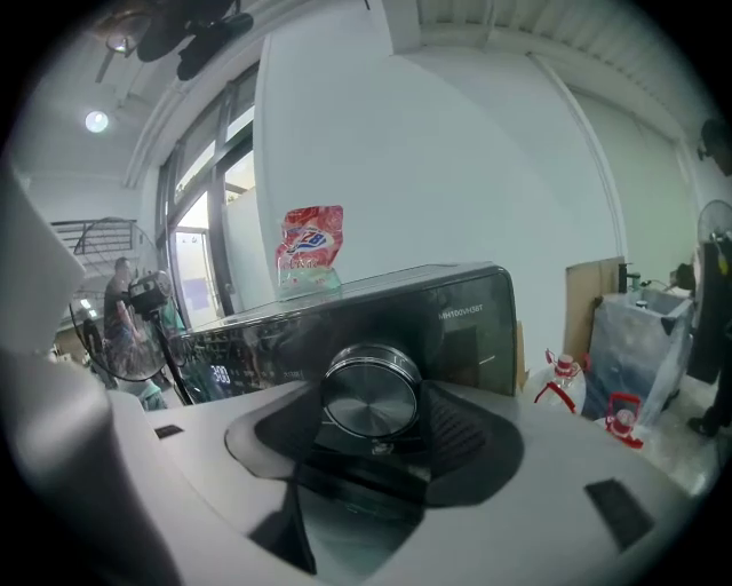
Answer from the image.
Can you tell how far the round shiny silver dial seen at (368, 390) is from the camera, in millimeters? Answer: 93 mm
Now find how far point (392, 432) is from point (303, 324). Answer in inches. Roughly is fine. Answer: 4 in
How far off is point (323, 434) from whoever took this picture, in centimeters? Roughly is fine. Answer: 11 cm
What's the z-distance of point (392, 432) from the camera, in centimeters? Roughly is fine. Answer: 9 cm
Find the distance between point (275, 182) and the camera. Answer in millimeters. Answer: 932 mm
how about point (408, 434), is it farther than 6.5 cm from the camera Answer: yes
